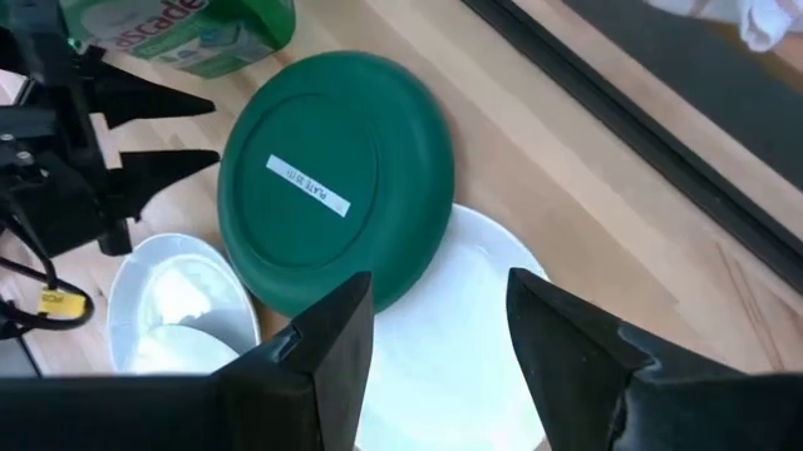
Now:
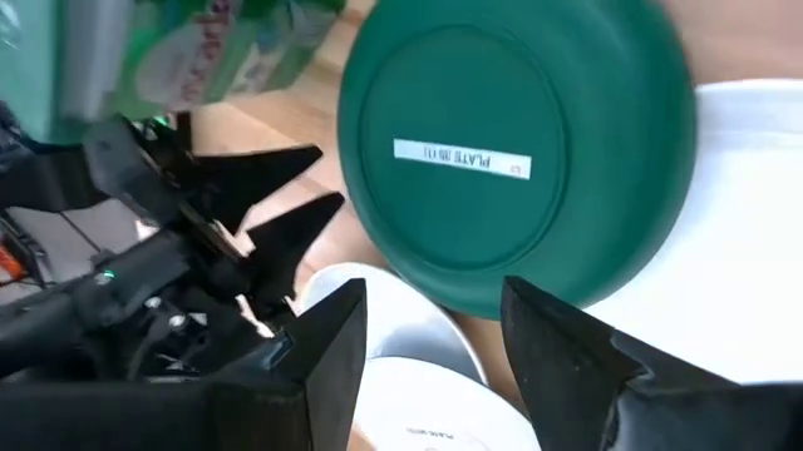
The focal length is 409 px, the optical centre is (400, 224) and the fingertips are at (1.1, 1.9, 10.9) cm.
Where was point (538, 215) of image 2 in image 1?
[340, 242]
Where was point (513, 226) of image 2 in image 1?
[323, 244]
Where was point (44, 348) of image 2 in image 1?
out of view
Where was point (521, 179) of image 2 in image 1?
[339, 215]
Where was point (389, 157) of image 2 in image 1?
[261, 164]
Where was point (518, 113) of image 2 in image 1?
[354, 172]
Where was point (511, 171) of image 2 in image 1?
[335, 207]
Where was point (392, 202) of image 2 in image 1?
[248, 198]
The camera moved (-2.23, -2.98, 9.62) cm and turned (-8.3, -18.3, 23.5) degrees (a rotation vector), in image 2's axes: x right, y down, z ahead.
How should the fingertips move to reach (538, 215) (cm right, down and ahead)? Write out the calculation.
Match in image 1: (340, 242)
Lens distortion: small
With the camera's turn undone = (340, 242) rotated by (8.3, 18.3, -23.5) degrees = (468, 180)
Parallax in x = 468 - 538 = -70 px
Pixels from centre = 468 - 400 = 68 px
Depth = (focal length * move right - pixels from centre * move ahead) / parallax = (409 * (-2.23) - 68 * 9.62) / (-70) = (-912.07 - 654.16) / (-70) = -1566.23 / (-70) = 22.4 cm
Right of the camera = (x - centre x) * depth / focal length = (538 - 400) * 22.4 / 409 = 7.6 cm
Down from the camera = (y - centre y) * depth / focal length = (215 - 224) * 22.4 / 409 = -0.5 cm
From the fingertips = (right, down, depth) - fingertips = (7.6, -0.5, 22.4) - (1.1, 1.9, 10.9) = (6.5, -2.4, 11.5) cm
Between the fingers? no
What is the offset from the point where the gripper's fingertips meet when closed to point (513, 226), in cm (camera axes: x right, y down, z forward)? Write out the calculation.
Match in image 1: (323, 244)
Lens distortion: small
With the camera's turn undone = (323, 244) rotated by (8.3, 18.3, -23.5) degrees = (454, 188)
Parallax in x = 454 - 513 = -59 px
Pixels from centre = 454 - 400 = 54 px
Depth = (focal length * move right - pixels from centre * move ahead) / parallax = (409 * (-2.23) - 54 * 9.62) / (-59) = (-912.07 - 519.48) / (-59) = -1431.55 / (-59) = 24.3 cm
Right of the camera = (x - centre x) * depth / focal length = (513 - 400) * 24.3 / 409 = 6.7 cm
Down from the camera = (y - centre y) * depth / focal length = (226 - 224) * 24.3 / 409 = 0.1 cm
From the fingertips = (right, down, depth) - fingertips = (6.7, 0.1, 24.3) - (1.1, 1.9, 10.9) = (5.6, -1.8, 13.4) cm
Between the fingers? no
